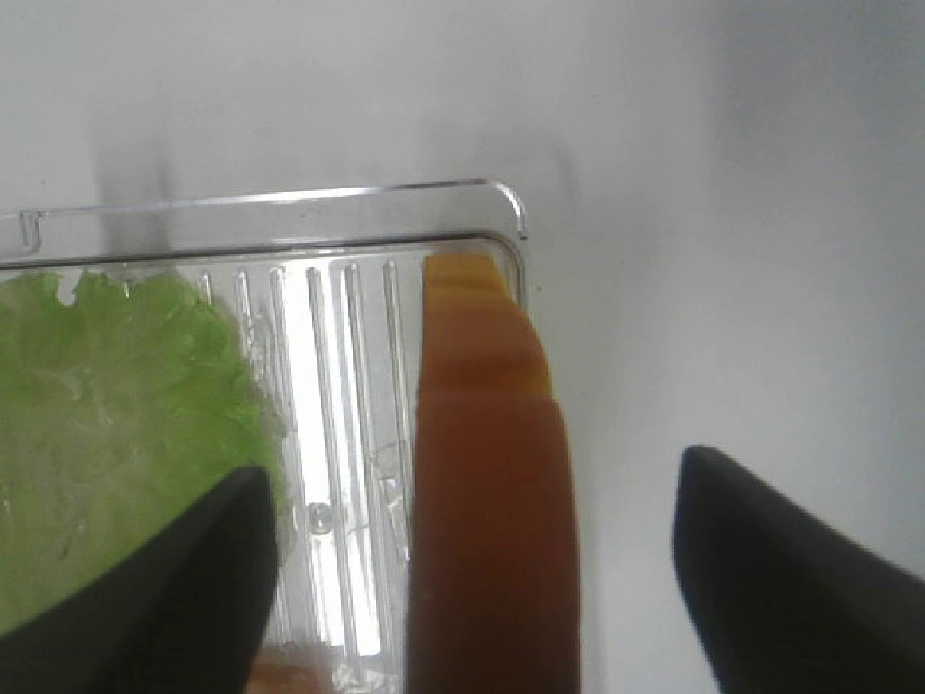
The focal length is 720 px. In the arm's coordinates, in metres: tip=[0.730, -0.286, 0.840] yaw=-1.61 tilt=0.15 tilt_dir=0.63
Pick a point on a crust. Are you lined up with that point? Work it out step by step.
Crust: at (484, 506)
Going straight down, the gripper lands at: (485, 346)
Offset right in the picture ≈ 0.004 m
Offset up in the picture ≈ 0.019 m (measured parallel to the ground, though from here the point appears below the landing spot)
Picture right, in the arm's axes = (cos(yaw), sin(yaw)) = (cos(-1.61), sin(-1.61)) = (-0.039, -0.999)
Picture up, in the arm's axes = (-sin(yaw), cos(yaw)) = (0.999, -0.039)
Move = offset right × picture right + offset up × picture up = 0.004 × (-0.039, -0.999) + 0.019 × (0.999, -0.039) = (0.019, -0.005) m
New position = tip + move = (0.730, -0.286) + (0.019, -0.005) = (0.749, -0.291) m
Distance to move = √(0.019² + (-0.005)²) = 0.01965 m
Lined up (within 0.02 m)? 0.01965 < 0.02, so yes
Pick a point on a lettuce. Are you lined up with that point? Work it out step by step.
Lettuce: at (116, 434)
Going straight down, the gripper lands at: (485, 346)
Offset right in the picture ≈ -0.097 m
Offset up in the picture ≈ -0.019 m
Picture right, in the arm's axes = (cos(yaw), sin(yaw)) = (cos(-1.61), sin(-1.61)) = (-0.039, -0.999)
Picture up, in the arm's axes = (-sin(yaw), cos(yaw)) = (0.999, -0.039)
Move = offset right × picture right + offset up × picture up = -0.097 × (-0.039, -0.999) + (-0.019) × (0.999, -0.039) = (-0.015, 0.098) m
New position = tip + move = (0.730, -0.286) + (-0.015, 0.098) = (0.715, -0.188) m
Distance to move = √((-0.015)² + 0.098²) = 0.099 m
Lined up (within 0.02 m)? 0.099 ≥ 0.02, so no
